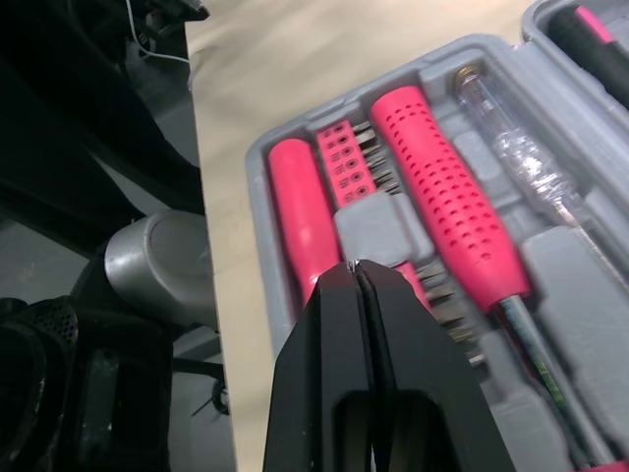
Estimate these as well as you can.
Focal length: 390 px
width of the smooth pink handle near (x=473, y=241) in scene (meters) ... 0.021
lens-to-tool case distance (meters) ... 0.106
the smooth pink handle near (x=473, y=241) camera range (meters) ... 0.121
